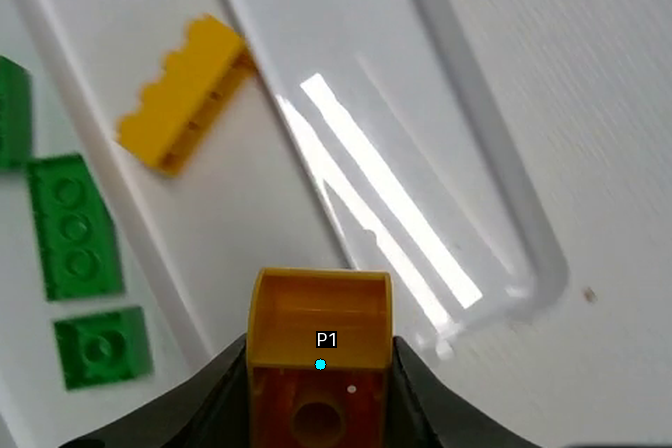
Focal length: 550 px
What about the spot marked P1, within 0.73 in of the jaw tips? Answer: No.
